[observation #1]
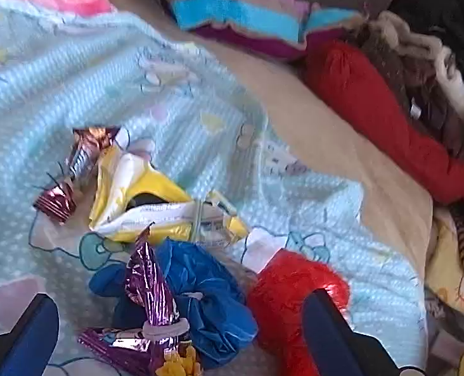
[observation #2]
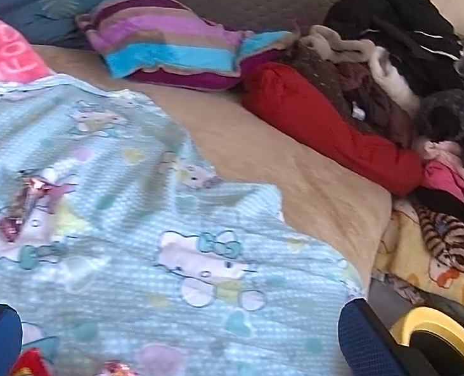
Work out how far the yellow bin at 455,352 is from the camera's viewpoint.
Close to 0.416 meters.
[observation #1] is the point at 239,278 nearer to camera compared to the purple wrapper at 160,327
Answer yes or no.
no
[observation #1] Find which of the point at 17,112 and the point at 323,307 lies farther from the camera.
The point at 17,112 is deeper.
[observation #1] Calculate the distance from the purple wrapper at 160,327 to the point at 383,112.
Somewhere around 0.793 meters.
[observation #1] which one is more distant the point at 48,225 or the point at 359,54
That would be the point at 359,54.
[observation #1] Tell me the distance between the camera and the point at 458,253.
0.850 meters, roughly.
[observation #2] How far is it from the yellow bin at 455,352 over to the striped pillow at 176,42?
Just about 0.739 meters.
